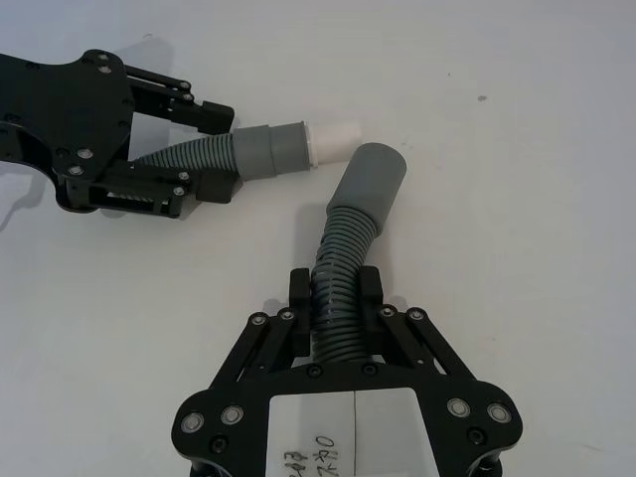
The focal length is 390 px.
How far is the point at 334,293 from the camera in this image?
0.161 meters

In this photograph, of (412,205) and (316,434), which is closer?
(316,434)

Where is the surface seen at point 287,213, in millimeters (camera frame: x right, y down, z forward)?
(-16, -13, 194)

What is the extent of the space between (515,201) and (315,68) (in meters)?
0.139

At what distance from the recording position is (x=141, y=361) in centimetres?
16.9

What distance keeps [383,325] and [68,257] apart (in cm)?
16.2

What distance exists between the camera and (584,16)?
0.773ft

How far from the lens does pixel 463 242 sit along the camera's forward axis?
6.85 inches

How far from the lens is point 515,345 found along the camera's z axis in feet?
0.497

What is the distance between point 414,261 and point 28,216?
0.207m

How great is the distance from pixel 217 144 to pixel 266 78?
0.075 m

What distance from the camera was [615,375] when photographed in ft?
0.473

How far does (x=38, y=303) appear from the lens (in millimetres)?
188

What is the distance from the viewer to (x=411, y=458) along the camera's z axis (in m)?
0.093

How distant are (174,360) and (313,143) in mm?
119

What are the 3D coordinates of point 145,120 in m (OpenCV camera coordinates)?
(-0.105, -0.071, 0.234)

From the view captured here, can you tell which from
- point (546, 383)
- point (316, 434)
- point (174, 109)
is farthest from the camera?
point (174, 109)

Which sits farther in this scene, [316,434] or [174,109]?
[174,109]

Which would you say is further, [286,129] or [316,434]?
[286,129]

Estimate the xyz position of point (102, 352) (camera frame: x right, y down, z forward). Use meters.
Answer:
(-0.097, 0.051, 0.173)

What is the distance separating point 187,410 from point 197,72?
0.703 feet

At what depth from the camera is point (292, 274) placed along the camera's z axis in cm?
16.8

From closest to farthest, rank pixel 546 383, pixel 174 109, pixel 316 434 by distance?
pixel 316 434
pixel 546 383
pixel 174 109
